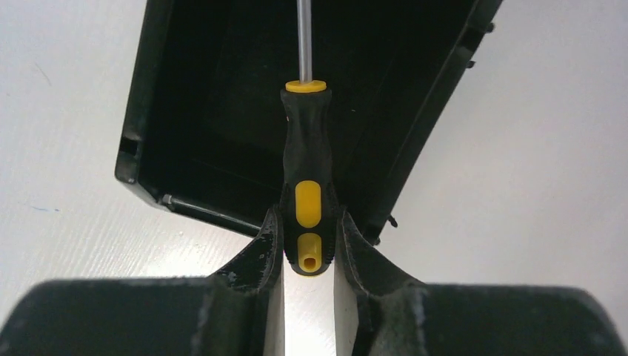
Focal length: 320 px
What's the camera's distance to the screwdriver @ [307, 170]?
Approx. 11.9 centimetres.
Estimate the distance between the camera and the surface at [18, 285].
Approx. 27.0 centimetres.
What is the depth value of the black open-top bin @ [141, 148]?
Approx. 15.1 centimetres.
